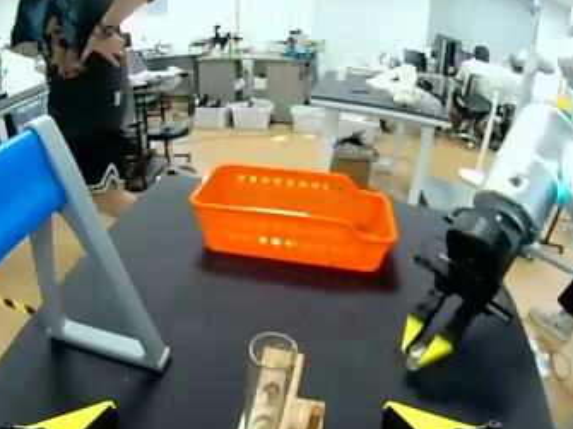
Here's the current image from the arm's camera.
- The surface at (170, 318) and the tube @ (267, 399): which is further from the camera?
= surface at (170, 318)
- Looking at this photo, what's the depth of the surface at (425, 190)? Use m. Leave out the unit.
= 2.516
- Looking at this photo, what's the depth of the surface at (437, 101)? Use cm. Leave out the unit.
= 180.7
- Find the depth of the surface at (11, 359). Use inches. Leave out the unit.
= 12.8
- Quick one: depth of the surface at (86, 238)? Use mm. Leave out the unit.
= 272
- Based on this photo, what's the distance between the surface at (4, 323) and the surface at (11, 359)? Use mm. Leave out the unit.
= 1422
